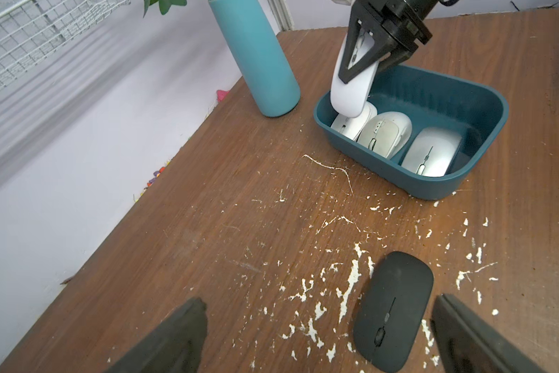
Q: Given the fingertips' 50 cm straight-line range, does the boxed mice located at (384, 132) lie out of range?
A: nope
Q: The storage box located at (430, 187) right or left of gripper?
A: right
